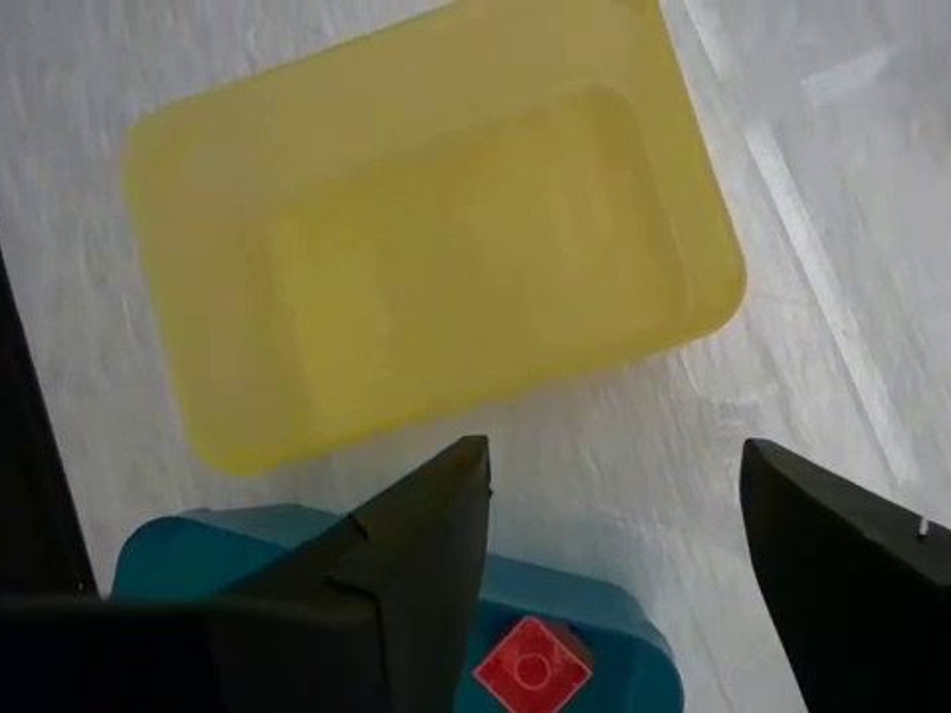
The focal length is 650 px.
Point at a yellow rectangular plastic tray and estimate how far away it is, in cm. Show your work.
Position in the image: (436, 234)
Edge pixels: (153, 298), (697, 134)
Size in the image = √((697 - 153)² + (298 - 134)²) = 568 px
True size ≈ 23.0 cm
Distance from the camera = focal length · true size / size in the image = 650 · 23.0 / 568 = 26.3 cm
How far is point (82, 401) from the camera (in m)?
0.293
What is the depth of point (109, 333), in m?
0.294
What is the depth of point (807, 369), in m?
0.256
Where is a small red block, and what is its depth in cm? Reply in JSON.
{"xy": [533, 672], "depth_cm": 23.1}
